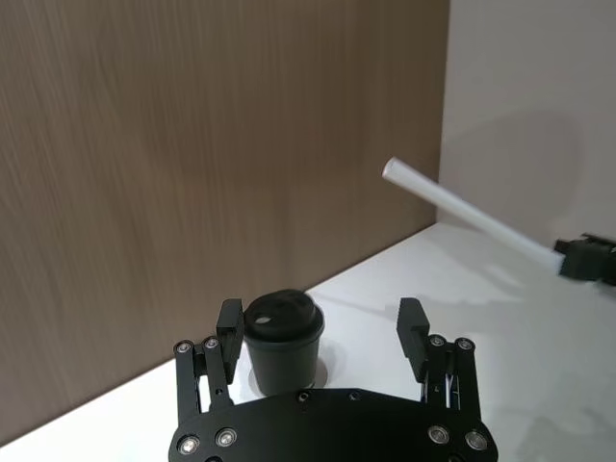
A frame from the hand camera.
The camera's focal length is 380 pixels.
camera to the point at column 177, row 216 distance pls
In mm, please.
I'd estimate 436 mm.
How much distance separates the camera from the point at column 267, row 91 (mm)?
Looks like 465 mm.
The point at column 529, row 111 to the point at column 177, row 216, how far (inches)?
Estimated: 23.5 in.
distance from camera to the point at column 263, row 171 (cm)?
Depth: 49.8 cm.
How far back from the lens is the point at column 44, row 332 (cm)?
It's roughly 37.6 cm from the lens.
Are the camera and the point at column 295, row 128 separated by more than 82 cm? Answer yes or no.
No
